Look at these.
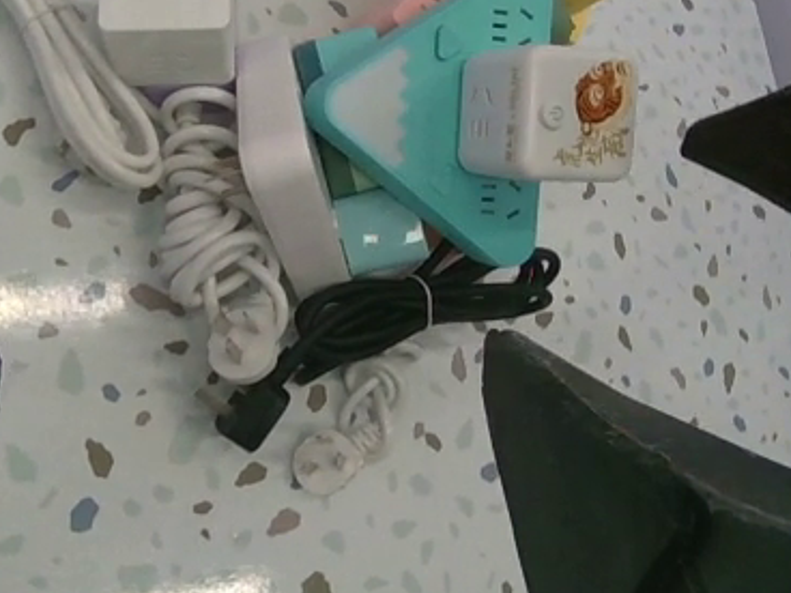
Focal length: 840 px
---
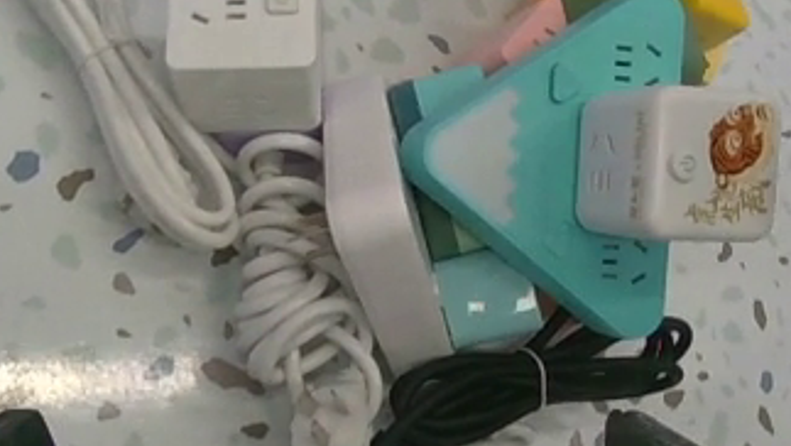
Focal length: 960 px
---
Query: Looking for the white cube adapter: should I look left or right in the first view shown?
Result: Left.
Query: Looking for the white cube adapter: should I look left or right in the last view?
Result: Left.
